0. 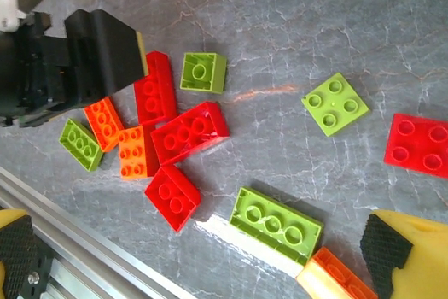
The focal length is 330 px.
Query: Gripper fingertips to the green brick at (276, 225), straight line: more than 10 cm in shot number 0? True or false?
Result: true
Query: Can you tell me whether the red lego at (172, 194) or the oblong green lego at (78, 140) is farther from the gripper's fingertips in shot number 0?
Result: the oblong green lego
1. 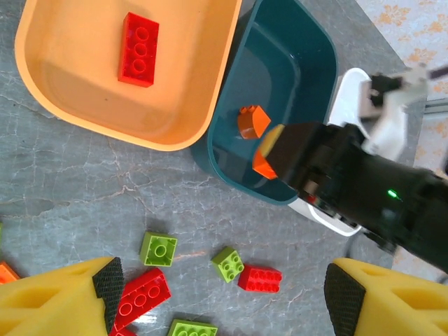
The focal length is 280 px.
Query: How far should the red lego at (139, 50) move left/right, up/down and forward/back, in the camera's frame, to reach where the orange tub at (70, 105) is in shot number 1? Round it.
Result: left by 6 cm; down by 6 cm; back by 1 cm
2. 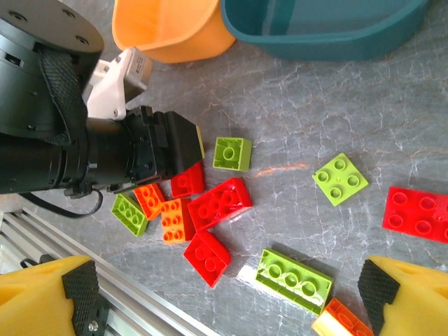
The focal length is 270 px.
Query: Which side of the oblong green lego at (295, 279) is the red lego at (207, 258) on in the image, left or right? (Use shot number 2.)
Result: left
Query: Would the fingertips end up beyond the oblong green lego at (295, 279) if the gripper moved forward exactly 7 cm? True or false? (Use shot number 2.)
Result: false
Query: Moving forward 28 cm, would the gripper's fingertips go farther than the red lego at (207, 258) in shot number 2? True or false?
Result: true
